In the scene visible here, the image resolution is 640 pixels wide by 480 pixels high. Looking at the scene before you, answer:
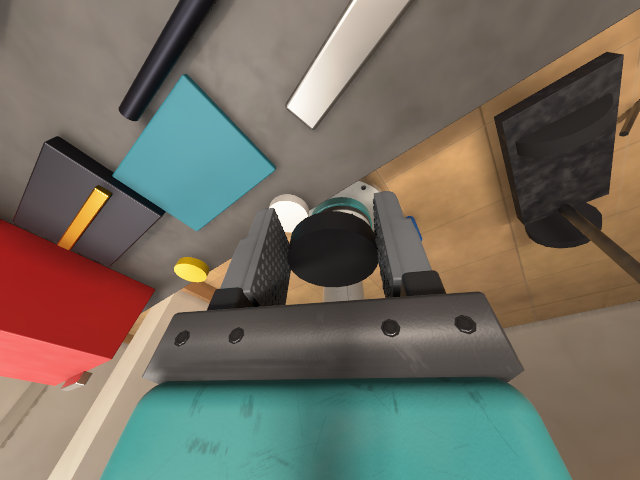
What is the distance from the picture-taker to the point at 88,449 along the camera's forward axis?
107.6 centimetres

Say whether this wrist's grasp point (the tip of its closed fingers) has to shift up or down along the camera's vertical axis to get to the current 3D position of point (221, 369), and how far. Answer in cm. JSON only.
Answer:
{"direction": "down", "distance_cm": 4.2}

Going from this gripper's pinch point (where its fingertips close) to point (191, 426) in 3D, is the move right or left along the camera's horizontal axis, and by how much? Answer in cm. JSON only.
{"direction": "left", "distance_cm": 3.4}

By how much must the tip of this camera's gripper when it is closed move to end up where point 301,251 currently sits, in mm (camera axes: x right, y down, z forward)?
(-15, 14, -5)

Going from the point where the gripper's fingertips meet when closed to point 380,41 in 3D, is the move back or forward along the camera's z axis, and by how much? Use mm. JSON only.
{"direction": "forward", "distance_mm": 43}

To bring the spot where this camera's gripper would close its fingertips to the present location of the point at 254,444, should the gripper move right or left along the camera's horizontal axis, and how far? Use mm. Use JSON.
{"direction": "left", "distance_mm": 18}

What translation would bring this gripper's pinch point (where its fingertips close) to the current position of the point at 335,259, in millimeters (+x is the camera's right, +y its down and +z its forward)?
(4, 19, -1)

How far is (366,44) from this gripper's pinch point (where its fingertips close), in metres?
0.151

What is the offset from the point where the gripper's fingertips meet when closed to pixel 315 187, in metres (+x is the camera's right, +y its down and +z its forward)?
(-0.010, -0.056, 0.144)

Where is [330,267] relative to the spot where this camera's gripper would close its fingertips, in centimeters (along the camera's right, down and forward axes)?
(0.1, 2.4, 0.4)

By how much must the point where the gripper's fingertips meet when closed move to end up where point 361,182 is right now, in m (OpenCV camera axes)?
(0.193, -0.267, 0.964)

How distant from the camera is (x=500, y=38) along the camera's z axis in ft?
0.577

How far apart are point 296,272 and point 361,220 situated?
0.164 feet

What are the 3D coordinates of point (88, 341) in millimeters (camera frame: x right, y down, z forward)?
(-353, 155, 350)

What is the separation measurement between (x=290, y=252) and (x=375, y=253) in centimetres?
4.7

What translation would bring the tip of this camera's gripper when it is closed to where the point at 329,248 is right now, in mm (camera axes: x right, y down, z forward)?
(0, 12, -8)

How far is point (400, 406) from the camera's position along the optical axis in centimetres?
4.7

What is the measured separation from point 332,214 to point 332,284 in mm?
50

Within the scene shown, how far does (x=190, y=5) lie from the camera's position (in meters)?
0.157

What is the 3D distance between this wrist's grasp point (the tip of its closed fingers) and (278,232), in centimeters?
2.8
